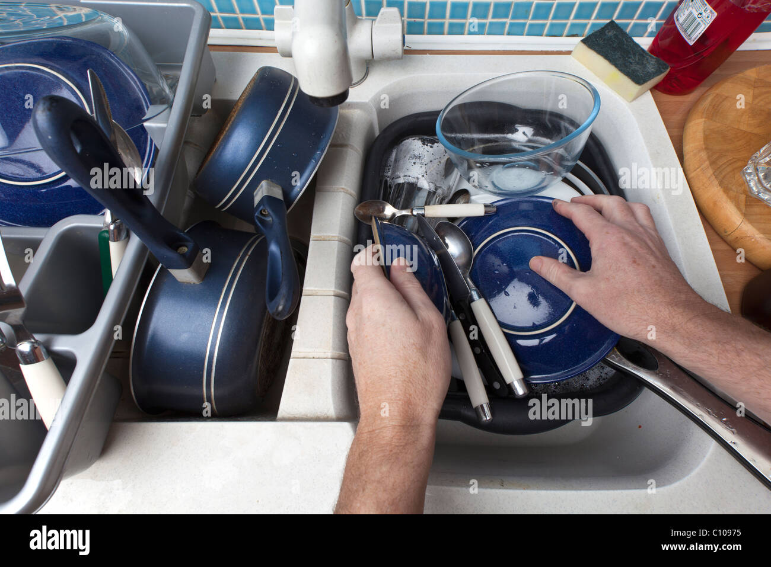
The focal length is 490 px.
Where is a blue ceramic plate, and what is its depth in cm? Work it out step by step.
Pixel: (531, 295)
Edge pixels: (501, 201), (570, 377)
Apparent size = √((570 − 501)² + (377 − 201)²) = 189 px
Actual size ≈ 18.0 cm
Distance = focal length × actual size / apparent size = 490 × 18.0 / 189 = 46.7 cm
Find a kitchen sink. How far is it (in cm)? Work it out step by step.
Pixel: (324, 359)
Edge pixels: (49, 505), (702, 240)
Apparent size = √((702 − 49)² + (505 − 240)²) = 705 px
Actual size ≈ 66.1 cm
Distance = focal length × actual size / apparent size = 490 × 66.1 / 705 = 45.9 cm
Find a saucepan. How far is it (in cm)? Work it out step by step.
Pixel: (185, 286)
Edge pixels: (56, 96), (249, 406)
Apparent size = √((249 − 56)² + (406 − 96)²) = 365 px
Actual size ≈ 30.7 cm
Distance = focal length × actual size / apparent size = 490 × 30.7 / 365 = 41.2 cm
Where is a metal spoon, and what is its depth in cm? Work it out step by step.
Pixel: (483, 308)
Edge pixels: (444, 220), (521, 396)
Apparent size = √((521 − 444)² + (396 − 220)²) = 192 px
Actual size ≈ 17.6 cm
Distance = focal length × actual size / apparent size = 490 × 17.6 / 192 = 44.9 cm
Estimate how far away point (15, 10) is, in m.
0.415
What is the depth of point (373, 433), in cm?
37.9
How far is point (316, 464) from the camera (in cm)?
39.4
